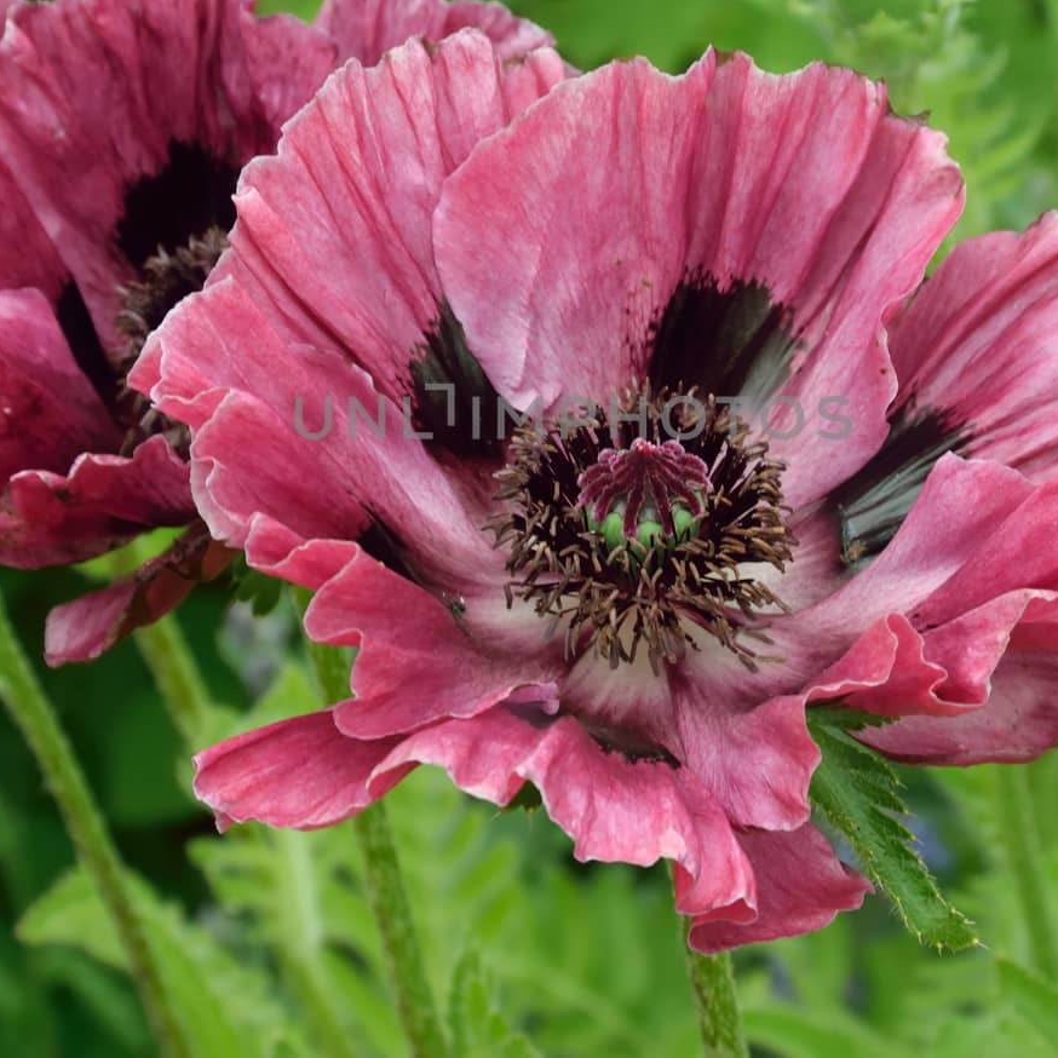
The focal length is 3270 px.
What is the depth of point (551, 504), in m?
0.380
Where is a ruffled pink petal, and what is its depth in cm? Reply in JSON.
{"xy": [700, 220], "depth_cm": 37.3}
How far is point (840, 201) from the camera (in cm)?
36.3
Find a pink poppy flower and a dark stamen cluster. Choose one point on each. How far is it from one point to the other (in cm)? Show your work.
Pink poppy flower: pixel (674, 453), depth ≈ 36.8 cm
Dark stamen cluster: pixel (665, 564), depth ≈ 37.1 cm
Gap in the image plane ≈ 1.3 cm
Depth gap = 37.1 − 36.8 = 0.3 cm
Total distance = √(gap in the image plane² + depth gap²) = √(1.3² + 0.3²) = 1.3 cm
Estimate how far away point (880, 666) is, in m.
0.323
